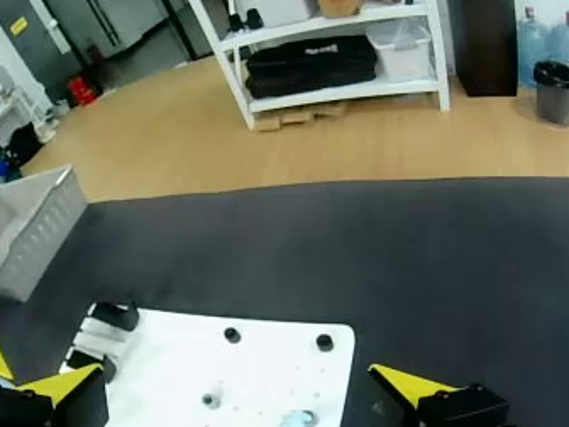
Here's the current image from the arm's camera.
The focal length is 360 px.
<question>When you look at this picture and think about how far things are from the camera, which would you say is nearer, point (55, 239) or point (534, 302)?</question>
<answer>point (534, 302)</answer>
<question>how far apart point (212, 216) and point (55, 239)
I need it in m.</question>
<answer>0.290</answer>
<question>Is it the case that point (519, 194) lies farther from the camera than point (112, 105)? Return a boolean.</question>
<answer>False</answer>
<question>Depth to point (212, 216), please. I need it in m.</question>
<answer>0.432</answer>
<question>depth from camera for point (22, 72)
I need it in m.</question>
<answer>3.564</answer>
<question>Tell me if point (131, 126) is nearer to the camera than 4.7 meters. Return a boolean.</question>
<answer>True</answer>
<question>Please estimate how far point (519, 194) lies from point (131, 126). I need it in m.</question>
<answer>3.105</answer>
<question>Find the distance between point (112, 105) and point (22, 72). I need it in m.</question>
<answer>1.634</answer>
